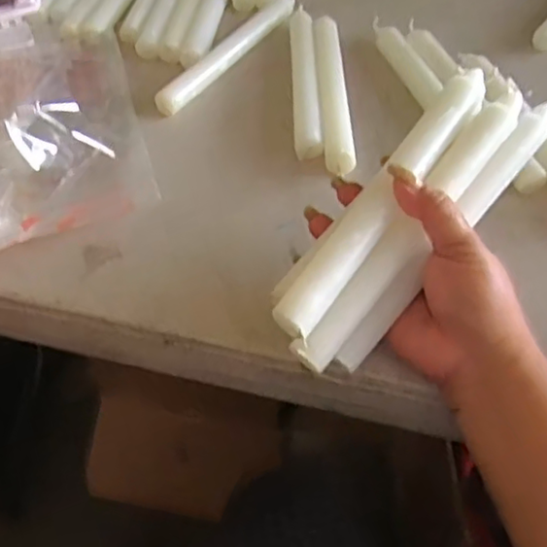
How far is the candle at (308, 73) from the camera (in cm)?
56.7
